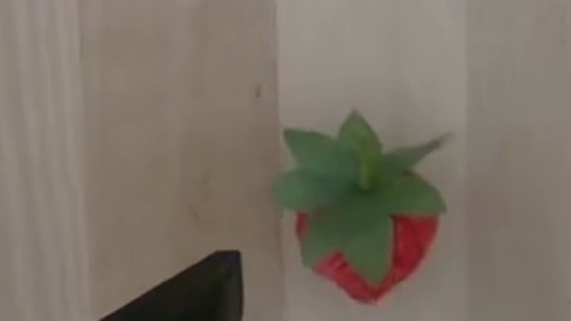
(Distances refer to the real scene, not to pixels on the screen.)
If I drew a straight line from point (342, 117) to point (82, 312), how long would it be?
Answer:
I get 8.1 centimetres.
Compute the depth of point (195, 96) in camera coordinates.
Answer:
Approximately 16.0 centimetres.
Tell me the distance between the camera and point (82, 312).
Answer:
Looks like 16.4 centimetres.
Point (552, 304) is how far from the camera?
Answer:
Approximately 16.0 centimetres.
In this photo, does point (342, 117) lie less than 30 centimetres from the point the shot was taken from? Yes or no?
Answer:
Yes.
Please report the distance between the lens and point (181, 248).
Answer:
Roughly 16.1 centimetres.
How far is point (423, 36) from where the picture was taken?
Answer:
The depth is 15.6 centimetres.
Can you measure point (423, 36) to point (181, 248)?
Answer:
8.0 centimetres or so.
